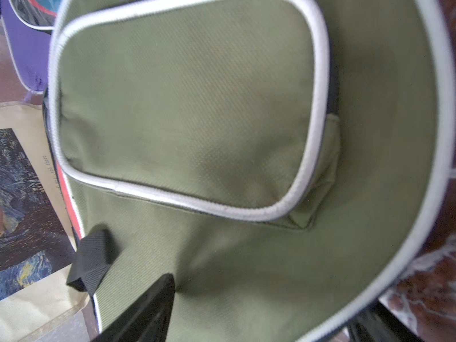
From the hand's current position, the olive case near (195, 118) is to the left.
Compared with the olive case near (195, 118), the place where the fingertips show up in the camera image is lower.
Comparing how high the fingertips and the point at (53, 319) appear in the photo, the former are higher.
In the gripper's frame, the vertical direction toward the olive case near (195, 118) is up.
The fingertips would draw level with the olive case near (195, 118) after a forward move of 1.6 cm.
